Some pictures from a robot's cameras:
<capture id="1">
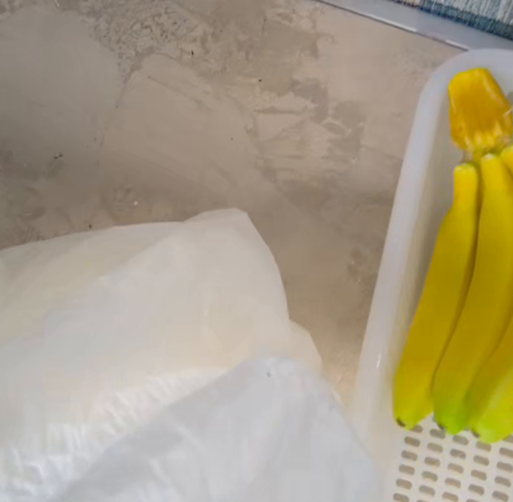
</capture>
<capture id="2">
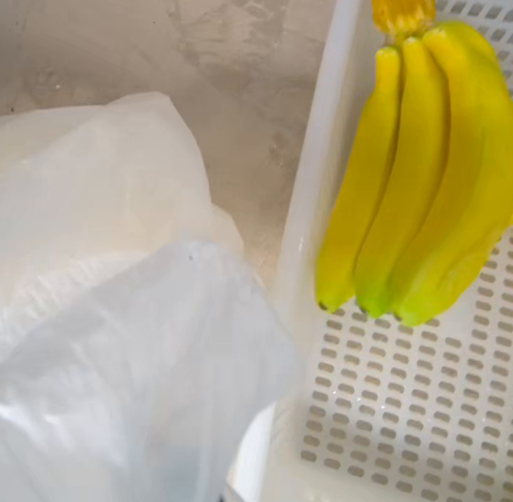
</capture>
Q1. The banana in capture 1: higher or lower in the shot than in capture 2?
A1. Lower

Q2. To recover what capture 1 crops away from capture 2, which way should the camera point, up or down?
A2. Down

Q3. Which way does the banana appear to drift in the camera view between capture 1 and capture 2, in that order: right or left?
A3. Left

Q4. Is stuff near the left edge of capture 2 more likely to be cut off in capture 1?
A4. No

